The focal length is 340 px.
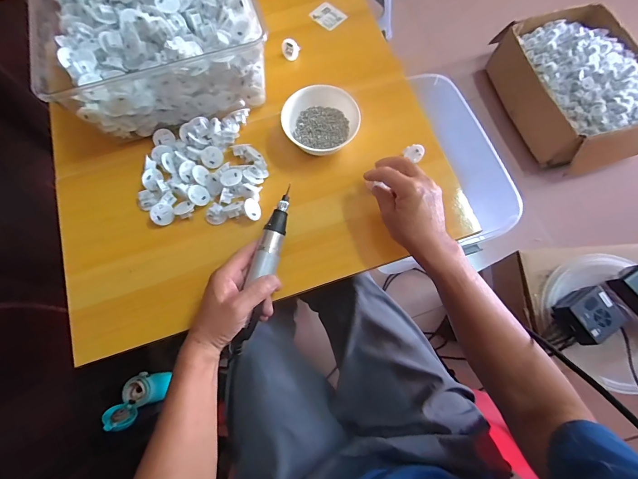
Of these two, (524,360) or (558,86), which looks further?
(558,86)

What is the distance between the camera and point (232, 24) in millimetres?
473

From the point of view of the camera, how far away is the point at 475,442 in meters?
0.462

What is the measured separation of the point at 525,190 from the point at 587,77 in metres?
0.326

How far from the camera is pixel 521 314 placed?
2.092 ft

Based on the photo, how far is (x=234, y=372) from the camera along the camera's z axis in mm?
533

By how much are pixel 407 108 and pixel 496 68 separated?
72.5cm

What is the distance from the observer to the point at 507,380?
376 millimetres

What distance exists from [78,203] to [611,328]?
2.879 feet

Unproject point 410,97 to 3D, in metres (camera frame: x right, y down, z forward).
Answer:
(0.154, -0.238, 0.573)

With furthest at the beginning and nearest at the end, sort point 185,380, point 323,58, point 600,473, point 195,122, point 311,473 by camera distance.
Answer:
1. point 323,58
2. point 195,122
3. point 311,473
4. point 185,380
5. point 600,473

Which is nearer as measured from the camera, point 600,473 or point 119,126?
point 600,473

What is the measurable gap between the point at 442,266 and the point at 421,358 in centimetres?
18.5

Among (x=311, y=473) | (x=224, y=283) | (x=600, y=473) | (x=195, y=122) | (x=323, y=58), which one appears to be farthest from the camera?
(x=323, y=58)

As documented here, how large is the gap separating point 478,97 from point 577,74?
27.4 cm

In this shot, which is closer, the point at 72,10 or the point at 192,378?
the point at 192,378

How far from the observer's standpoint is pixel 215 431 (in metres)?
0.383

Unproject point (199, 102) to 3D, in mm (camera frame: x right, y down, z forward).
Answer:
(-182, -208, 519)

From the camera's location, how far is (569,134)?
90.2 centimetres

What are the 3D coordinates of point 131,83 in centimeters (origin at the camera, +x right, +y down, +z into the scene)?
(-26.9, -22.3, 48.6)

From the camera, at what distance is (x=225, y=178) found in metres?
0.498

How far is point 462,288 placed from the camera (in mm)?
402

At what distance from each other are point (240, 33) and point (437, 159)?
0.348 m
